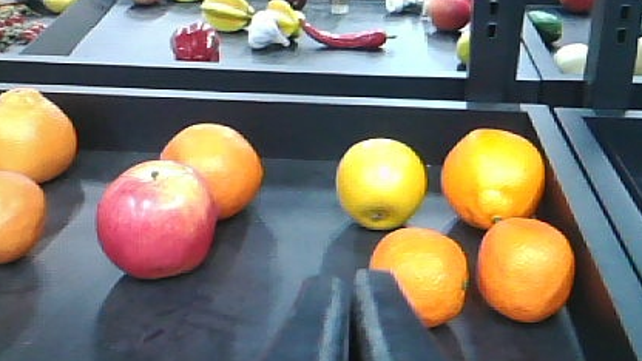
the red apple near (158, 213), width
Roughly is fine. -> Best guess: 4 inches.
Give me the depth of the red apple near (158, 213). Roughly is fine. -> It's 23 inches away.
